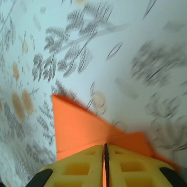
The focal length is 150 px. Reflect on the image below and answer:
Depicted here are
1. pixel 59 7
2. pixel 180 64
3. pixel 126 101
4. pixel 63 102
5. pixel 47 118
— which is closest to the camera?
pixel 180 64

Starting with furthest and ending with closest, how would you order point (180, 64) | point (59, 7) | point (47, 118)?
point (47, 118), point (59, 7), point (180, 64)

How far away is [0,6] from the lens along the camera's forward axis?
0.17 metres

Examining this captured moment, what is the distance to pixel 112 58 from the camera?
0.245ft

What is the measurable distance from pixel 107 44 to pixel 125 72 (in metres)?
0.02

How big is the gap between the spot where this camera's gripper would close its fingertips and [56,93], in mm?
61

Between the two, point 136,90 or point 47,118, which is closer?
point 136,90

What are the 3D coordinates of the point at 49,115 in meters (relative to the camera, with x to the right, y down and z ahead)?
(-0.042, 0.021, 0.146)

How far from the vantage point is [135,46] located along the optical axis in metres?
0.06

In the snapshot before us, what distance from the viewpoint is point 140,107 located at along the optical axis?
0.228 ft

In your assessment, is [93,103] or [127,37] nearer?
[127,37]

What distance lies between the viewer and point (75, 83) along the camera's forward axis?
0.10 meters

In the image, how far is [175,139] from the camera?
61mm

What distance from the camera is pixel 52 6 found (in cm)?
10.0

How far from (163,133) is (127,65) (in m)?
0.03

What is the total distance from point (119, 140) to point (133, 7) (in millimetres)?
66

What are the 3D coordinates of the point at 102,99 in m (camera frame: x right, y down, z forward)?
(0.005, 0.003, 0.087)

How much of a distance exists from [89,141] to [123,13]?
8.1 centimetres

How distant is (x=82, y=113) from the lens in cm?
10.3

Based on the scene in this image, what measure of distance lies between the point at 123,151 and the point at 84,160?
0.068 ft

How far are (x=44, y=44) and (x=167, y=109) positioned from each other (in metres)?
0.10

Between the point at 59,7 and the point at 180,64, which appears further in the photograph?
the point at 59,7

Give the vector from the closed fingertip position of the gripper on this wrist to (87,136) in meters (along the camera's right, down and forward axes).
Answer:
(-0.012, -0.006, 0.012)

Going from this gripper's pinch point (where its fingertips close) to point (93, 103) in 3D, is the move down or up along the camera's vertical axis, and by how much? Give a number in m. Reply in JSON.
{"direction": "up", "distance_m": 0.029}

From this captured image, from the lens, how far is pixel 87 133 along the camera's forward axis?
0.10m

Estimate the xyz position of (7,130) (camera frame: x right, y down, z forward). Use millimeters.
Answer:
(-164, 70, 300)

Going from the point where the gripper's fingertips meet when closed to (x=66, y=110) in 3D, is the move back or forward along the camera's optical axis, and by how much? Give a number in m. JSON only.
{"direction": "forward", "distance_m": 0.023}
